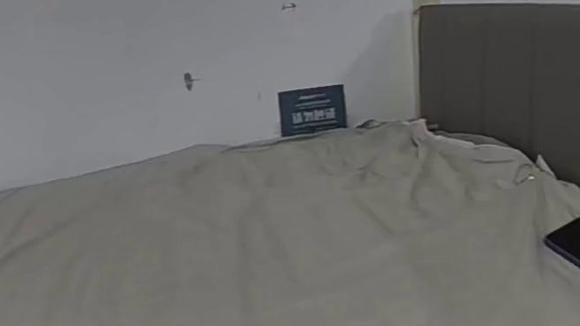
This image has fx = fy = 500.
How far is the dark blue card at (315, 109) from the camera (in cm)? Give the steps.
Real size ~ 17.2 cm
Opposite edges: (280, 114), (345, 106)
Apparent size = sqrt((345 - 280)**2 + (114 - 106)**2) = 65 px
Depth = focal length * real size / apparent size = 500 * 17.2 / 65 = 132.3 cm
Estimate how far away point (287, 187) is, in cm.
89.8
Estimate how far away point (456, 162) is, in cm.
87.6
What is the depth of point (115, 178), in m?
1.079
